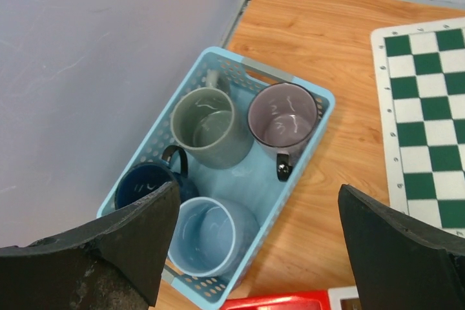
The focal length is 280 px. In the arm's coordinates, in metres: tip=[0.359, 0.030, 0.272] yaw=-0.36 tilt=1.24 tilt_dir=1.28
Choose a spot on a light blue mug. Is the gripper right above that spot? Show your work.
Light blue mug: pixel (217, 225)
Going straight down, the gripper lands at: (298, 231)
Offset right in the image ≈ -0.116 m
Offset up in the image ≈ 0.009 m
Image right, in the arm's axes = (cos(yaw), sin(yaw)) = (cos(-0.36), sin(-0.36)) = (0.936, -0.352)
Image up, in the arm's axes = (-sin(yaw), cos(yaw)) = (0.352, 0.936)
Move = offset right × image right + offset up × image up = -0.116 × (0.936, -0.352) + 0.009 × (0.352, 0.936) = (-0.105, 0.049) m
New position = tip + move = (0.359, 0.030) + (-0.105, 0.049) = (0.254, 0.079) m
Distance to move = √((-0.105)² + 0.049²) = 0.116 m
Lined up (within 0.02 m)? 0.116 ≥ 0.02, so no
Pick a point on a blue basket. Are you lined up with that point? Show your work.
Blue basket: pixel (245, 183)
Going straight down, the gripper lands at: (298, 231)
Offset right in the image ≈ -0.075 m
Offset up in the image ≈ 0.070 m
Image right, in the arm's axes = (cos(yaw), sin(yaw)) = (cos(-0.36), sin(-0.36)) = (0.936, -0.352)
Image up, in the arm's axes = (-sin(yaw), cos(yaw)) = (0.352, 0.936)
Move = offset right × image right + offset up × image up = -0.075 × (0.936, -0.352) + 0.070 × (0.352, 0.936) = (-0.046, 0.092) m
New position = tip + move = (0.359, 0.030) + (-0.046, 0.092) = (0.313, 0.122) m
Distance to move = √((-0.046)² + 0.092²) = 0.103 m
Lined up (within 0.02 m)? 0.103 ≥ 0.02, so no
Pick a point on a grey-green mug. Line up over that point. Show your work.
Grey-green mug: pixel (209, 129)
Going straight down, the gripper lands at: (298, 231)
Offset right in the image ≈ -0.131 m
Offset up in the image ≈ 0.155 m
Image right, in the arm's axes = (cos(yaw), sin(yaw)) = (cos(-0.36), sin(-0.36)) = (0.936, -0.352)
Image up, in the arm's axes = (-sin(yaw), cos(yaw)) = (0.352, 0.936)
Move = offset right × image right + offset up × image up = -0.131 × (0.936, -0.352) + 0.155 × (0.352, 0.936) = (-0.068, 0.191) m
New position = tip + move = (0.359, 0.030) + (-0.068, 0.191) = (0.291, 0.221) m
Distance to move = √((-0.068)² + 0.191²) = 0.203 m
Lined up before moving (within 0.02 m)? 0.203 ≥ 0.02, so no
